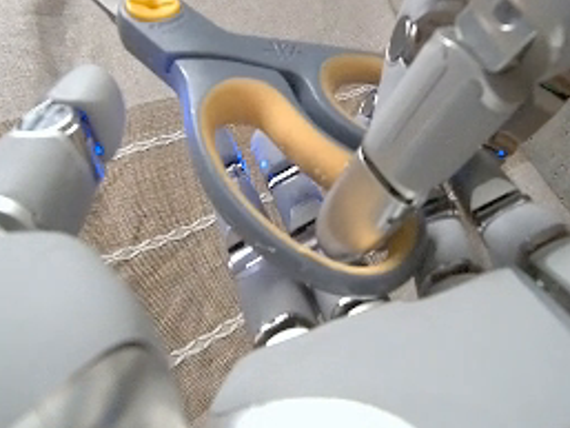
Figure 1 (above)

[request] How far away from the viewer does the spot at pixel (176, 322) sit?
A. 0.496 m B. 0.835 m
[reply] A
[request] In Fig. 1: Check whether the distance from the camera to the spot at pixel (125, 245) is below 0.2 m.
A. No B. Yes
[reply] A
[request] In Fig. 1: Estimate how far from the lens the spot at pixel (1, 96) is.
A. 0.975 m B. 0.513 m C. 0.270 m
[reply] B
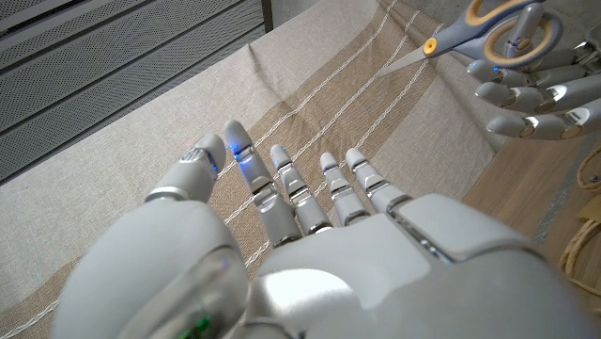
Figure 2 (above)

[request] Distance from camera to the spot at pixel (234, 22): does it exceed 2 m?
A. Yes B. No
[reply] B
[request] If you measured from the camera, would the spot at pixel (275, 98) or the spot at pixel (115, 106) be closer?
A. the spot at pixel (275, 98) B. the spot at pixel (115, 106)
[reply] A
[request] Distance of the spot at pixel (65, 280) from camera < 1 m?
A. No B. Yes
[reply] B
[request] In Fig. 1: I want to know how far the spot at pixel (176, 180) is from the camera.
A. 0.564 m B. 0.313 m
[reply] A
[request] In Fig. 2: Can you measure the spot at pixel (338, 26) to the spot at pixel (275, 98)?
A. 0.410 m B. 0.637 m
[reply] A
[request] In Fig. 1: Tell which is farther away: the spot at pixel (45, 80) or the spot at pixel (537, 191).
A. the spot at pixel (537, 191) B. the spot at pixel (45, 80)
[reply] A
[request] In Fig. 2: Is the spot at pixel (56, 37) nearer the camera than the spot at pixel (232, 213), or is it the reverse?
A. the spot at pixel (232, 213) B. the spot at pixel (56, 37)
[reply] A
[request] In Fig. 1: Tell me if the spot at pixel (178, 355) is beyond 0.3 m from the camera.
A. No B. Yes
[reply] B
